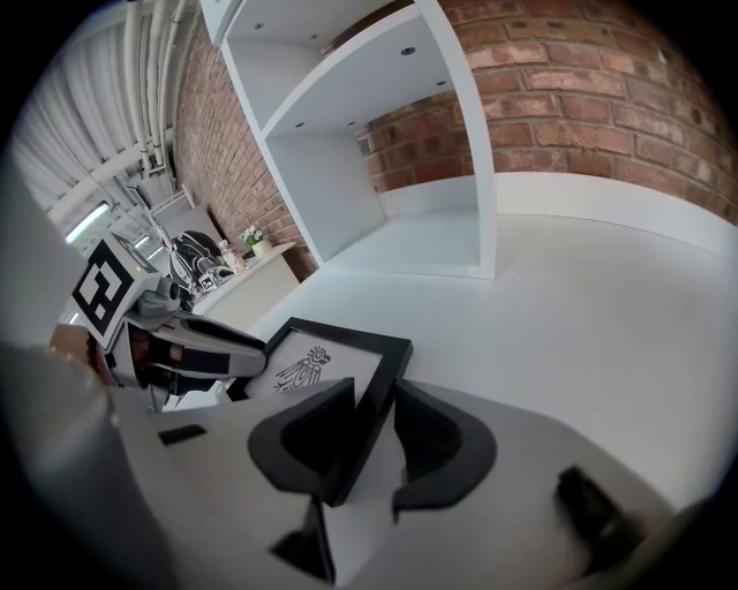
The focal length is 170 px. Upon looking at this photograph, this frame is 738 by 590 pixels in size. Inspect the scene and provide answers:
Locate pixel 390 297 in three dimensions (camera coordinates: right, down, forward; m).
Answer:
(0.019, 0.006, 0.194)

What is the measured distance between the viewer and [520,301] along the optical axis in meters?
0.129

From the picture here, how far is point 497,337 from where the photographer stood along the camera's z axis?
11.5 centimetres

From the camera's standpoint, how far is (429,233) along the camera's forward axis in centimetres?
27.0

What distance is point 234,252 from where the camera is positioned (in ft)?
2.183

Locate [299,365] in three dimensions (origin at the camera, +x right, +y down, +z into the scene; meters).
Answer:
(-0.065, 0.065, 0.141)

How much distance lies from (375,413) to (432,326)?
0.083 m

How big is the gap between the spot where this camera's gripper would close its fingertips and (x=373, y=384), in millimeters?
15

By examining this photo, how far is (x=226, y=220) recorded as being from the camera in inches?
50.59

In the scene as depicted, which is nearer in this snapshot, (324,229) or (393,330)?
(393,330)

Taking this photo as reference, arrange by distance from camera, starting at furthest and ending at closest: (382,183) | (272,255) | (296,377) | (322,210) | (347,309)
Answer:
(272,255) → (382,183) → (322,210) → (347,309) → (296,377)

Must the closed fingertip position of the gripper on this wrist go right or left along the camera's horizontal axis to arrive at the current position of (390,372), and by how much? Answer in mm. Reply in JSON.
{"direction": "right", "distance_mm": 19}

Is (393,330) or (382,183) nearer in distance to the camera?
(393,330)

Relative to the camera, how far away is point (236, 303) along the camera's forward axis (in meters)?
0.669

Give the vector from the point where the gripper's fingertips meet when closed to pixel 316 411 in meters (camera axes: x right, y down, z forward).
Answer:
(-0.018, 0.000, -0.040)

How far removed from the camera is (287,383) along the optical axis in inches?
5.30

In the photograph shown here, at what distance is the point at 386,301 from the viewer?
191 millimetres

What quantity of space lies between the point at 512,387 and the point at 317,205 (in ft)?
1.137

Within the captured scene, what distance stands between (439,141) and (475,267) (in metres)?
0.354

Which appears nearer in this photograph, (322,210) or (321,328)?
(321,328)

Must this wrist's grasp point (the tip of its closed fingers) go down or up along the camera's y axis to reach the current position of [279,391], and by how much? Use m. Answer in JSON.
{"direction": "down", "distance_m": 0.035}

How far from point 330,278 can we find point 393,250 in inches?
4.44

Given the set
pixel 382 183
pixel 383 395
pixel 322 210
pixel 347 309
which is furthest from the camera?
pixel 382 183

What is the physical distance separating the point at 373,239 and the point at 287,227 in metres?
0.725

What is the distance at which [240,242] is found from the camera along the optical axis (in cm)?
140.0

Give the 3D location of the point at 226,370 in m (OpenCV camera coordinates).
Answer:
(-0.127, 0.068, 0.117)

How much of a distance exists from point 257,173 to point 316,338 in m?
0.986
